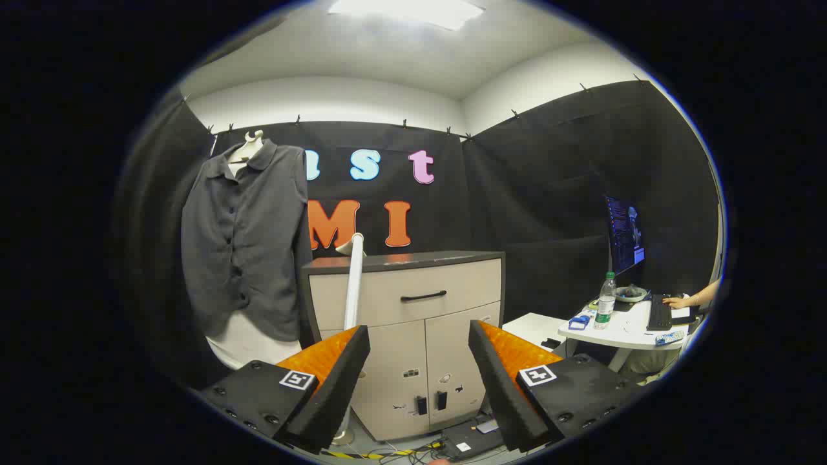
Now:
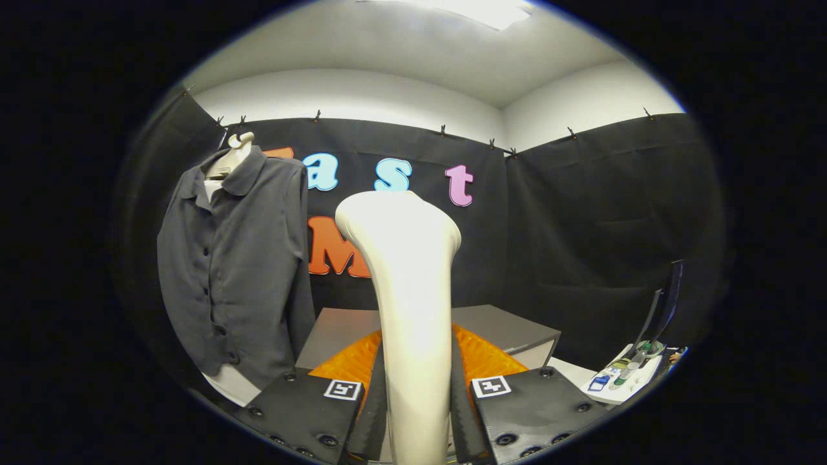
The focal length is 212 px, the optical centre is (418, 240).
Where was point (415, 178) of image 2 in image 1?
[383, 164]
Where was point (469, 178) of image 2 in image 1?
[429, 160]
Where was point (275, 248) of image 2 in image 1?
[288, 199]
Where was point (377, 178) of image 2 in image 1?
[352, 166]
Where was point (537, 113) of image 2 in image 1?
[492, 101]
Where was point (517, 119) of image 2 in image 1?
[473, 108]
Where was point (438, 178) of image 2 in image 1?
[403, 162]
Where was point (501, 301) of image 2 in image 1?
hidden
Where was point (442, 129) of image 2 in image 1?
[404, 123]
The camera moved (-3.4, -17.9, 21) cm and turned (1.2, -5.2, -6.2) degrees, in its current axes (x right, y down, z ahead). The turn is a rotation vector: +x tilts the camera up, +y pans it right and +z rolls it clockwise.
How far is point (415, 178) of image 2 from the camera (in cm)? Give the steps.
Match in image 1: (383, 164)
Lens distortion: too large to triangulate
Depth by eye ≈ 119.4 cm
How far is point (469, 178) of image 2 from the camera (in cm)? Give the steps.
Match in image 1: (429, 160)
Lens distortion: too large to triangulate
Depth by eye ≈ 131.1 cm
